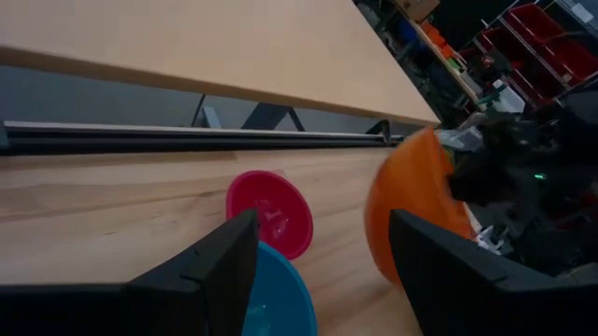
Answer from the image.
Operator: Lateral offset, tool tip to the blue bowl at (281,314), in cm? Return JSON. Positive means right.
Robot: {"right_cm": -3.1}
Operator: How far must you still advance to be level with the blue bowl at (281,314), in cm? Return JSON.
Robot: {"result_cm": 14.3}
